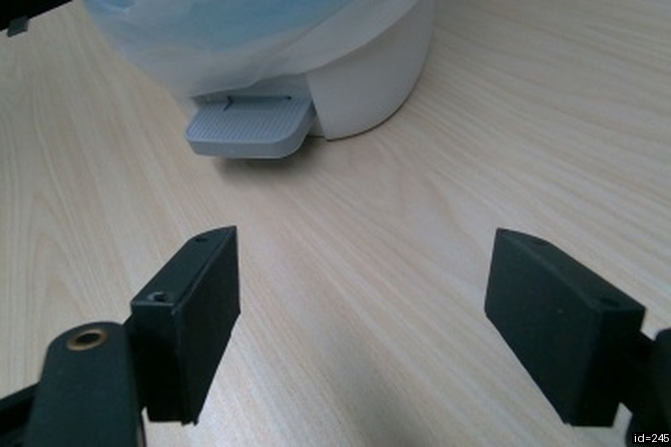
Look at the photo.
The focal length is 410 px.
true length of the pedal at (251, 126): 0.069m
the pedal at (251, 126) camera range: 0.211m
